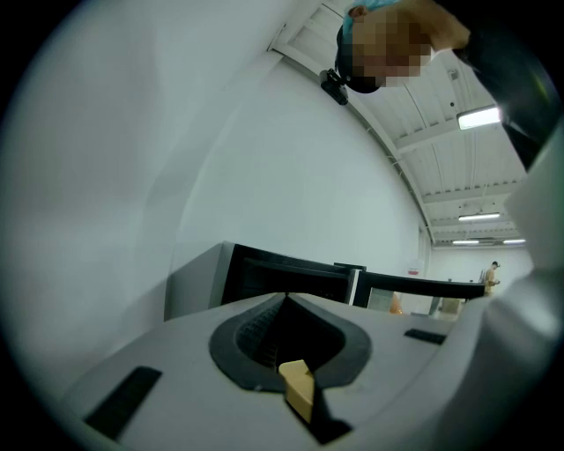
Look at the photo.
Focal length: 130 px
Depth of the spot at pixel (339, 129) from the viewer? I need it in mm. 1031 mm
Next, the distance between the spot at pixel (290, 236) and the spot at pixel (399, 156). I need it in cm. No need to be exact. 225 cm
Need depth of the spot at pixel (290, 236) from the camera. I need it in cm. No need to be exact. 68 cm
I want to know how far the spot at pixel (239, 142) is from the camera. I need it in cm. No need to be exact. 59 cm
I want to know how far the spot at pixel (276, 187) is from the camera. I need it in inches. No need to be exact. 26 in
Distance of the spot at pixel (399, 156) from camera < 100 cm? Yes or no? No
